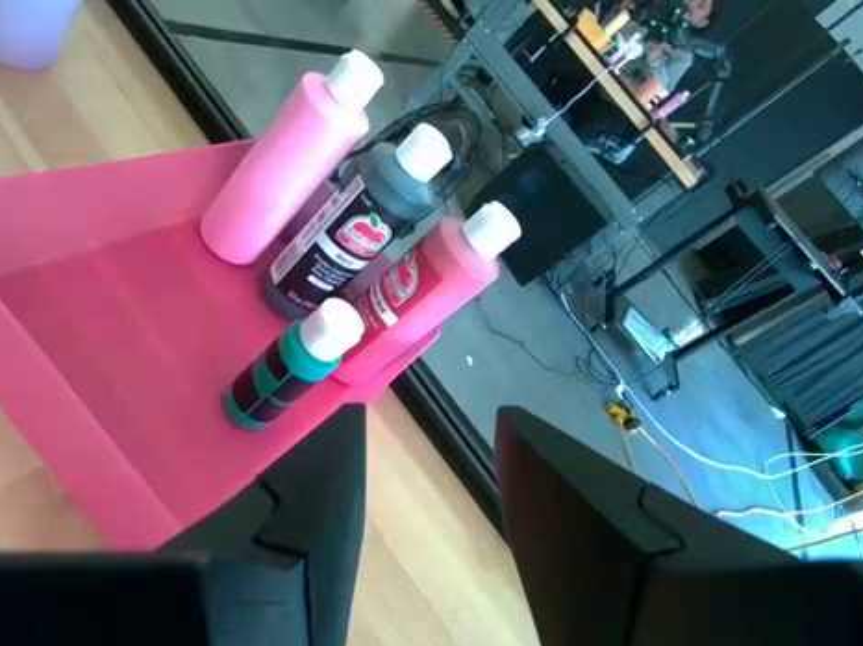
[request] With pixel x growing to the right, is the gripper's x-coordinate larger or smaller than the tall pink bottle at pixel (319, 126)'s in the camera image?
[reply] larger
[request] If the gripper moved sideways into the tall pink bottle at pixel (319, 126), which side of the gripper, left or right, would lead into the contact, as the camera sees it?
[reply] left
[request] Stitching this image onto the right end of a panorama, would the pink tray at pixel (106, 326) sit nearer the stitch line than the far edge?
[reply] yes
